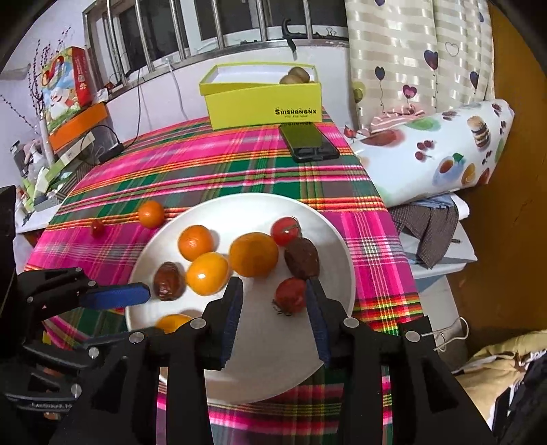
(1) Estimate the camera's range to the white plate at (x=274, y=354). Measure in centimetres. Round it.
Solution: around 13 cm
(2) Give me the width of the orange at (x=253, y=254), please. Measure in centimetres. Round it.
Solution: around 4 cm
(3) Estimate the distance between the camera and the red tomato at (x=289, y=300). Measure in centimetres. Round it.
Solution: around 14 cm
